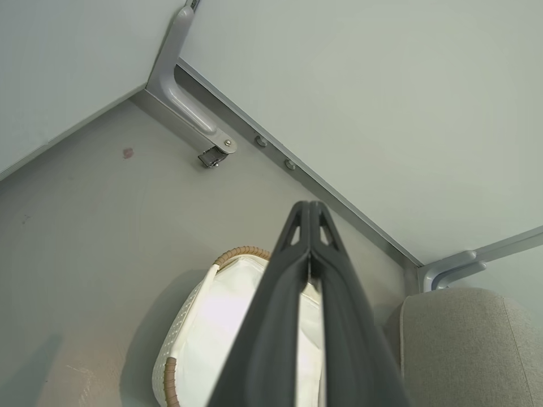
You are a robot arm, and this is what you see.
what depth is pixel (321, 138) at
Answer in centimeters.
65 cm
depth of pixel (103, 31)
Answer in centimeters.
32 cm
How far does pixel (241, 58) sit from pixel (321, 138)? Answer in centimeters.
25 cm
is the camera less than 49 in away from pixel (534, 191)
yes
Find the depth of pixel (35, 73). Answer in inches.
11 in
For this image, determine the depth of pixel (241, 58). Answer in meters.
0.58 m
